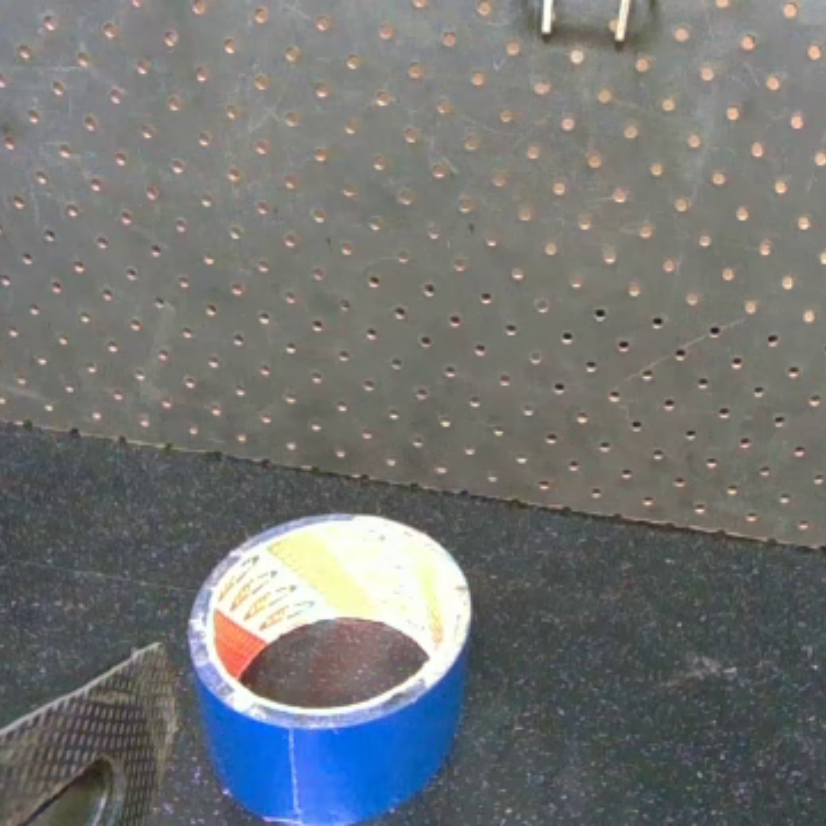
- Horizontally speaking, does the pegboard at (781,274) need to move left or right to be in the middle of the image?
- left
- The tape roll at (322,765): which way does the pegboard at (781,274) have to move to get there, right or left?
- left
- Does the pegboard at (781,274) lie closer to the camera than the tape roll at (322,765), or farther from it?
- farther
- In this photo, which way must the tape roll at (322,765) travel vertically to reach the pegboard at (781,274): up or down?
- up
